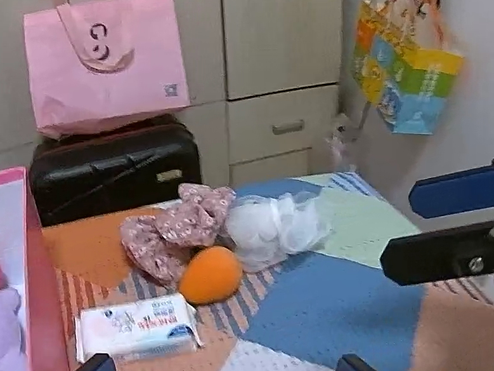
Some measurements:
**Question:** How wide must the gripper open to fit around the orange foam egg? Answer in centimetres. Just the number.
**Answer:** 4.9

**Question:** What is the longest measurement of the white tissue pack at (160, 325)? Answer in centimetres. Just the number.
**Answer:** 8.6

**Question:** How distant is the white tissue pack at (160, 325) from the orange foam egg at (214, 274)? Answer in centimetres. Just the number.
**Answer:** 5.9

